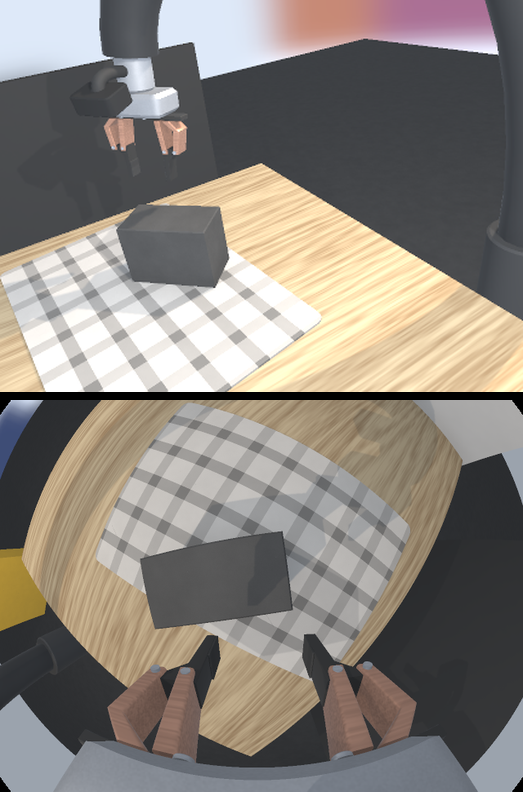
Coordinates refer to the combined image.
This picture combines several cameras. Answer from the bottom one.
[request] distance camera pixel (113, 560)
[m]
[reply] 0.223
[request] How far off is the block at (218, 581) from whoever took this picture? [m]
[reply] 0.148
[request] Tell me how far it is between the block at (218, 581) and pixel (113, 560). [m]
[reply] 0.197
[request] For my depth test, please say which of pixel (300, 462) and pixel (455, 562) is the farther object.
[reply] pixel (455, 562)
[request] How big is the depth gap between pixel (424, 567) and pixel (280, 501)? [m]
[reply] 0.333
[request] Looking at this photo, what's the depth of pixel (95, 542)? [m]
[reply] 0.219
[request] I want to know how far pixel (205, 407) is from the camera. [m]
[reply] 0.186
